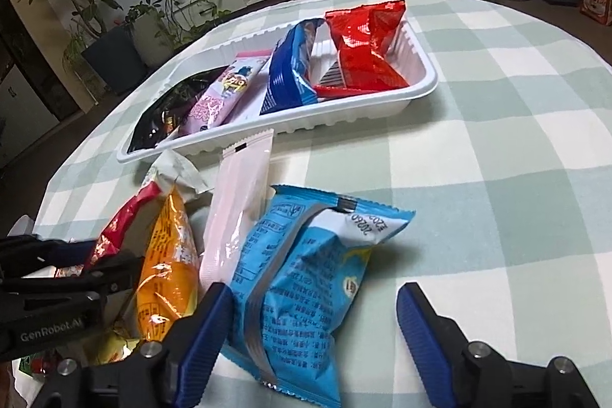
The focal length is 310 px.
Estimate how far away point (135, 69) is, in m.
1.977
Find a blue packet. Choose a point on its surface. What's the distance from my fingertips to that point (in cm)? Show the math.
Where the fingertips would meet: at (316, 293), depth ≈ 12.9 cm
Blue packet: at (305, 258), depth ≈ 11.7 cm
Forward = object depth − fingertip depth = 11.7 − 12.9 = -1.2 cm
Right of the fingertips ≈ -0.4 cm
Down from the fingertips ≈ -1.7 cm
Straight-line distance = √(forward² + right² + down²) = √((-1.2)² + (-0.4)² + (-1.7)²) = 2.1 cm
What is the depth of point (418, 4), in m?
0.326
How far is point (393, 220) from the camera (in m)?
0.122
